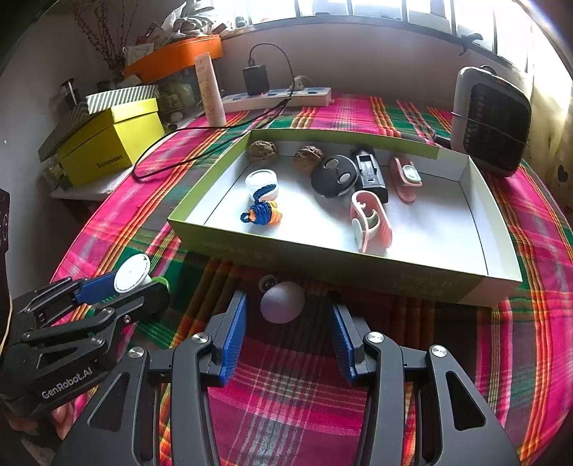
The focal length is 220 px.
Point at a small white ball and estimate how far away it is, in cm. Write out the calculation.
Location: (283, 300)
Opposite edges: (266, 320), (300, 286)
Apparent size = sqrt((300 - 266)**2 + (320 - 286)**2) = 48 px
Real size ~ 2.6 cm
Depth = focal length * real size / apparent size = 220 * 2.6 / 48 = 11.9 cm
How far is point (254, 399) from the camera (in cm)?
9.5
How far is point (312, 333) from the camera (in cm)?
11.6
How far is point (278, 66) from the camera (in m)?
0.46
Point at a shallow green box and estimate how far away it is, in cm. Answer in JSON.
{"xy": [322, 258], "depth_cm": 11.2}
